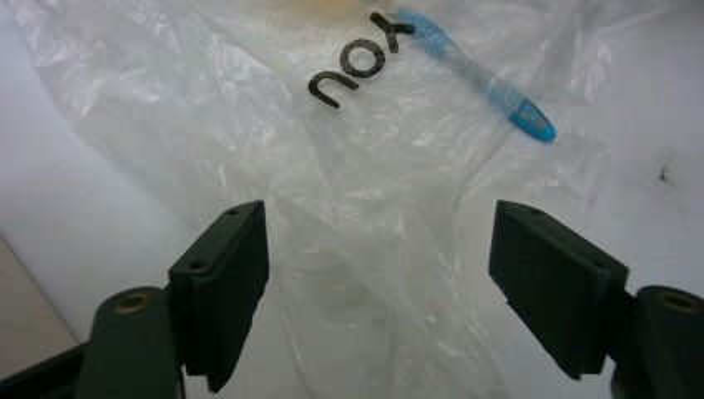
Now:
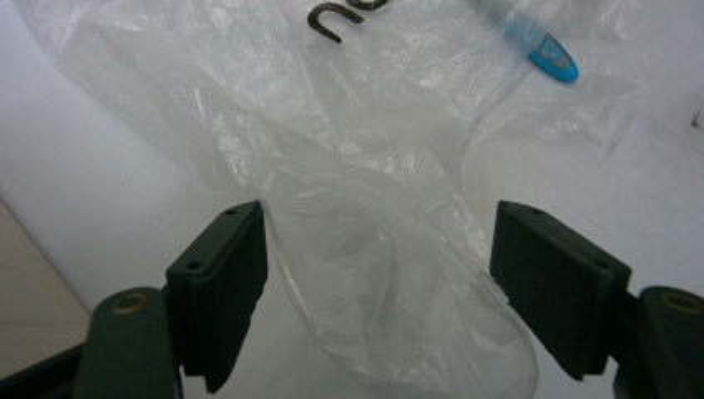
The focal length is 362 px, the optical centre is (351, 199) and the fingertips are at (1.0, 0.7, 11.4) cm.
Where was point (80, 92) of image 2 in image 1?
[98, 156]
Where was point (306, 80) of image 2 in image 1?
[307, 147]
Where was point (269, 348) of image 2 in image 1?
out of view
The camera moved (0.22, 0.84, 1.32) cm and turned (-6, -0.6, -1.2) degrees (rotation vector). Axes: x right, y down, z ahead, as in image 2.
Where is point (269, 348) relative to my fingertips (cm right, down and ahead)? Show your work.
Match in image 1: out of view, so can't triangulate
Estimated depth: about 14.7 cm
Right of the camera = (x - centre x) * depth / focal length = (269 - 351) * 14.7 / 362 = -3.3 cm
Down from the camera = (y - centre y) * depth / focal length = (348 - 199) * 14.7 / 362 = 6.1 cm
Offset = (right, down, depth) - fingertips = (-3.3, 6.1, 14.7) - (1.0, 0.7, 11.4) = (-4.3, 5.4, 3.3) cm
Is that point where the fingertips would close? no
